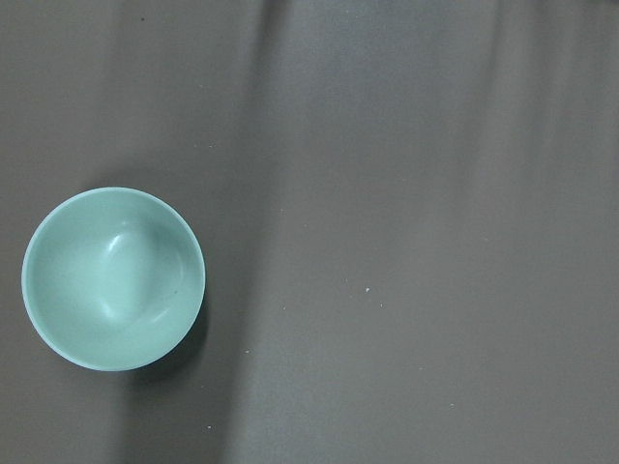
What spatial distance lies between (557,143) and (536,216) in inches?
2.58

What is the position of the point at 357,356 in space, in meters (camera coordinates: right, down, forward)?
(0.040, 0.107, 0.382)

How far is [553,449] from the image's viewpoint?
38.1cm

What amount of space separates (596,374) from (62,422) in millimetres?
458

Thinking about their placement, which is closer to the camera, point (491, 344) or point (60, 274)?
point (60, 274)

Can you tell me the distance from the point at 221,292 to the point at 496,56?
0.313 meters

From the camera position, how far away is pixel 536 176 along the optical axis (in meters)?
0.385

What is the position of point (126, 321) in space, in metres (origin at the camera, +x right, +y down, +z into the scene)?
(-0.154, 0.076, 0.374)

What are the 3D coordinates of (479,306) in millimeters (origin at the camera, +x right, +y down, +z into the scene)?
(144, 65, 383)

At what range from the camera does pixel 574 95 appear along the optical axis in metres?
0.386

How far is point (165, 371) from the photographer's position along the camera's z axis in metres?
0.381

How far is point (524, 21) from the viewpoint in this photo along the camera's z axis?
1.271 ft

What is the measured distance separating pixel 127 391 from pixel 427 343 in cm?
25.9

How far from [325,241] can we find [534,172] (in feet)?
0.622

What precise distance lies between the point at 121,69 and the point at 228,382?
0.285 metres

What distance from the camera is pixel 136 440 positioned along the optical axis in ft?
1.244

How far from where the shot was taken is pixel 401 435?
1.248 feet

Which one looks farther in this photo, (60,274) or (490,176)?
(490,176)

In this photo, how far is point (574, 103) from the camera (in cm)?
38.6

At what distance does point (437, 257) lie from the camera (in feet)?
1.260
